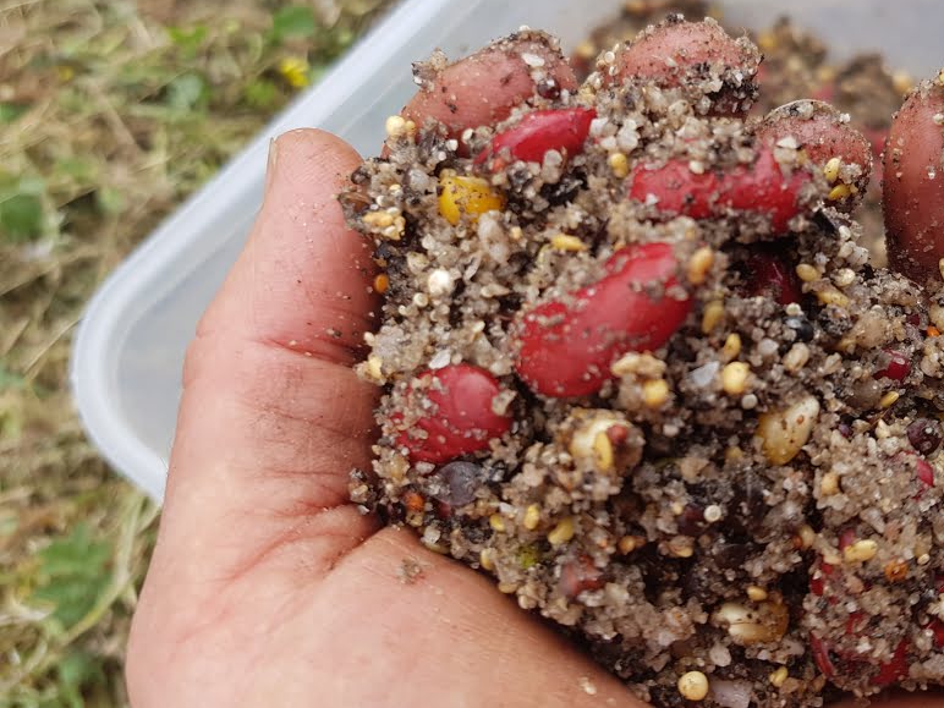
1. How far is the surface at (192, 257) from me, looking through this camera in centimetres?
26.6 cm
2. From where the camera stands, is the green leaf at (73, 575) or the red seed at (602, 323) closer?
The red seed
3. Do you think the surface at (136, 122) or the surface at (204, 489) is closer to the camera?
The surface at (204, 489)
